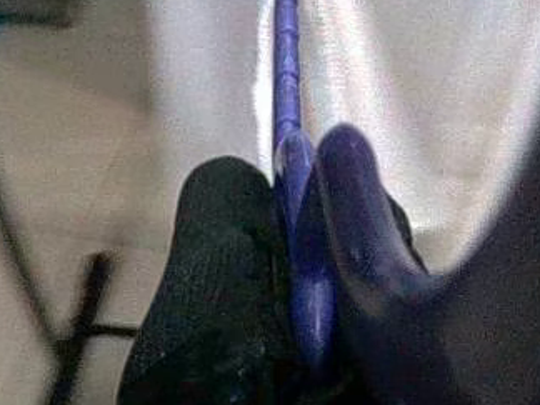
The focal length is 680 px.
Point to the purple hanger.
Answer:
(284, 60)

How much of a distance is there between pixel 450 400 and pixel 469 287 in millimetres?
11

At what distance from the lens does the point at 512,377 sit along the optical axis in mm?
66

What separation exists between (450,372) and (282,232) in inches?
0.97

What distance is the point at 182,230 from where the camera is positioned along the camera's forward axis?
80 mm

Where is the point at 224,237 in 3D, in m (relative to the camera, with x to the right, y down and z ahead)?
(-0.005, 0.004, 0.074)

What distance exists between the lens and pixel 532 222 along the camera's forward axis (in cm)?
6.5

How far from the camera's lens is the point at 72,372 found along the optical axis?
35.28 inches

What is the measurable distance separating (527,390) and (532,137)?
24 mm

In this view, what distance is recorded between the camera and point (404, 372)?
0.075 m

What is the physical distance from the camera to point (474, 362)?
6.9 centimetres

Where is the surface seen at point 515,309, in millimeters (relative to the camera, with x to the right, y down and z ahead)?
(23, 10, 66)

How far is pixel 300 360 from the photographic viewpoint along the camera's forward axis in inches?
2.86

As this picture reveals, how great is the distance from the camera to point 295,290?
76 millimetres

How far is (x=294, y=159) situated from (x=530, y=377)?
4.9 cm
